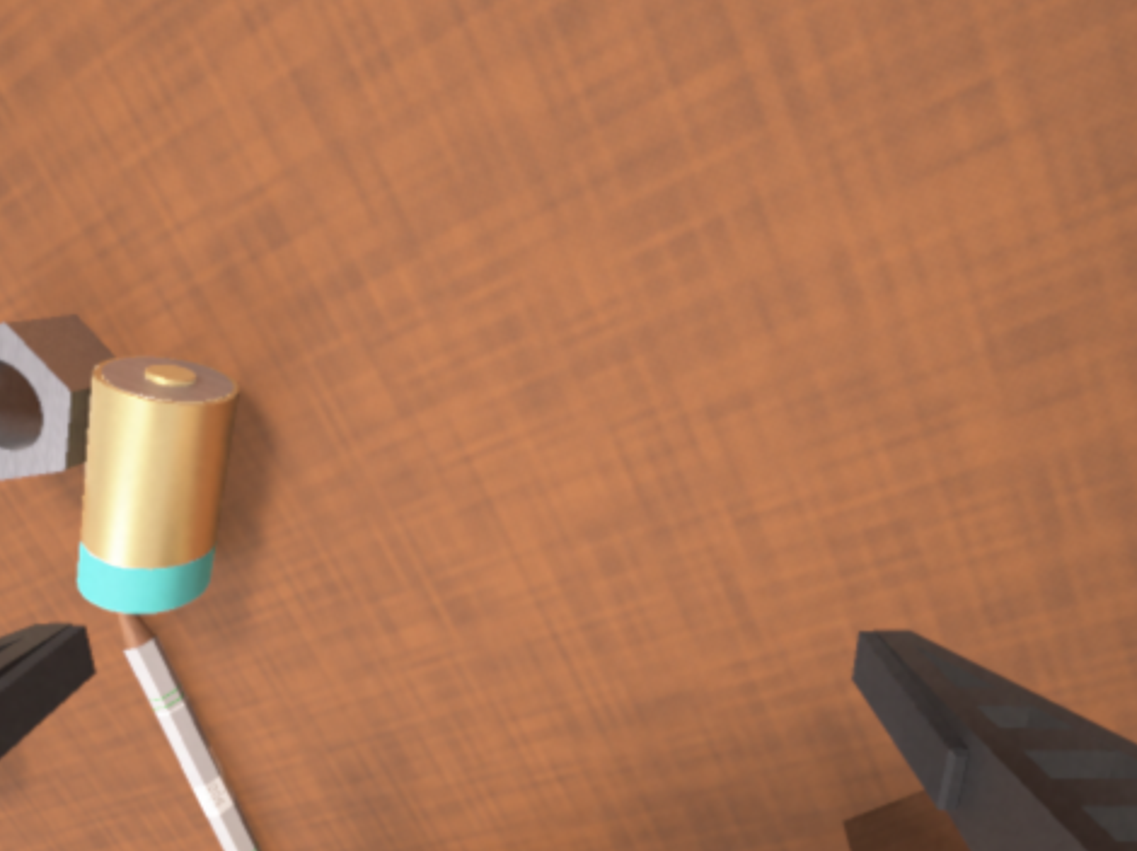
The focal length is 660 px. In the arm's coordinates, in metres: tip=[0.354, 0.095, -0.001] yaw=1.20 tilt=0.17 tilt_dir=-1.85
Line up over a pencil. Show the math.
Pencil: at (214, 789)
Going straight down, the gripper lands at: (551, 500)
Gap right in the image ≈ -0.092 m
Gap up in the image ≈ -0.088 m
Image right, in the arm's axes = (cos(yaw), sin(yaw)) = (cos(1.20), sin(1.20)) = (0.362, 0.932)
Image up, in the arm's axes = (-sin(yaw), cos(yaw)) = (-0.932, 0.362)
Move = gap right · image right + gap up · image up = -0.092 · (0.362, 0.932) + (-0.088) · (-0.932, 0.362) = (0.049, -0.118) m
Goal = tip + move = (0.354, 0.095) + (0.049, -0.118) = (0.403, -0.023) m
Length of the move = √(0.049² + (-0.118)²) = 0.128 m
Already lined up (within 0.02 m)? 0.128 ≥ 0.02, so no
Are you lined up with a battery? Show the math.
Battery: at (153, 482)
Going straight down, the gripper lands at: (551, 500)
Gap right in the image ≈ -0.076 m
Gap up in the image ≈ 0.008 m
Image right, in the arm's axes = (cos(yaw), sin(yaw)) = (cos(1.20), sin(1.20)) = (0.362, 0.932)
Image up, in the arm's axes = (-sin(yaw), cos(yaw)) = (-0.932, 0.362)
Move = gap right · image right + gap up · image up = -0.076 · (0.362, 0.932) + 0.008 · (-0.932, 0.362) = (-0.035, -0.068) m
Goal = tip + move = (0.354, 0.095) + (-0.035, -0.068) = (0.319, 0.027) m
Length of the move = √((-0.035)² + (-0.068)²) = 0.076 m
Lined up (within 0.02 m)? 0.076 ≥ 0.02, so no
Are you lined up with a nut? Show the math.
Nut: at (8, 400)
Going straight down, the gripper lands at: (551, 500)
Gap right in the image ≈ -0.126 m
Gap up in the image ≈ 0.018 m
Image right, in the arm's axes = (cos(yaw), sin(yaw)) = (cos(1.20), sin(1.20)) = (0.362, 0.932)
Image up, in the arm's axes = (-sin(yaw), cos(yaw)) = (-0.932, 0.362)
Move = gap right · image right + gap up · image up = -0.126 · (0.362, 0.932) + 0.018 · (-0.932, 0.362) = (-0.062, -0.111) m
Goal = tip + move = (0.354, 0.095) + (-0.062, -0.111) = (0.292, -0.016) m
Length of the move = √((-0.062)² + (-0.111)²) = 0.127 m
Lined up (within 0.02 m)? 0.127 ≥ 0.02, so no
